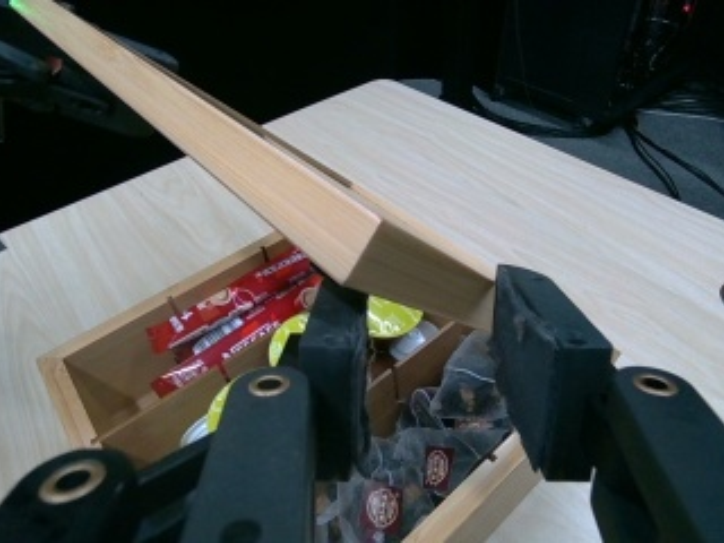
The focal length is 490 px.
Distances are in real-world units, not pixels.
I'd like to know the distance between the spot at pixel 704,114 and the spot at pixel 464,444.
About 212.8 cm
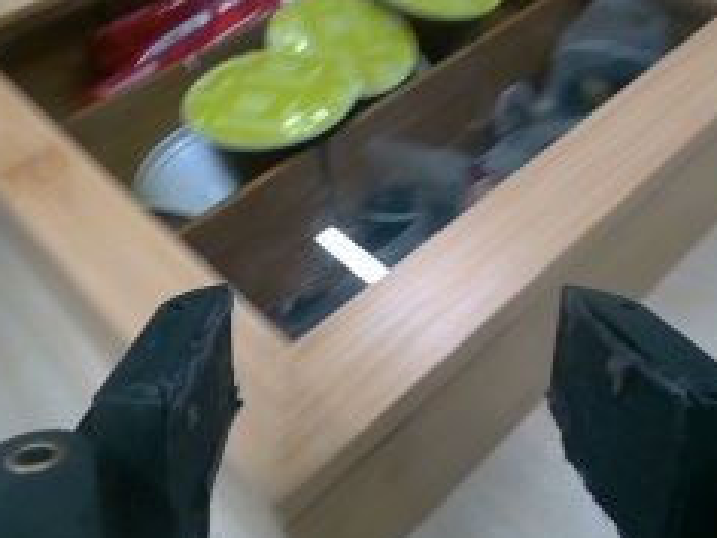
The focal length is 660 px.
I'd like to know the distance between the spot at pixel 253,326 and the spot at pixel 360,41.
About 13.8 cm
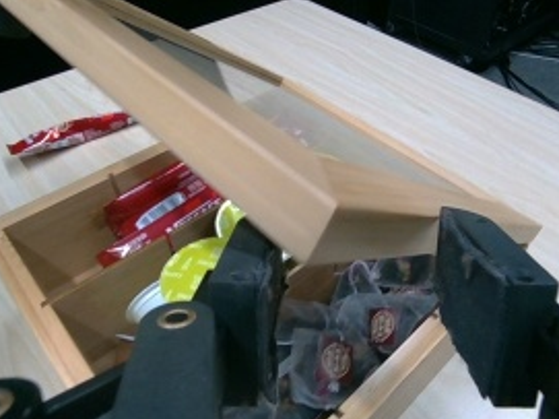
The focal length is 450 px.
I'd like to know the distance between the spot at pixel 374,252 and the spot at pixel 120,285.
About 20.1 cm
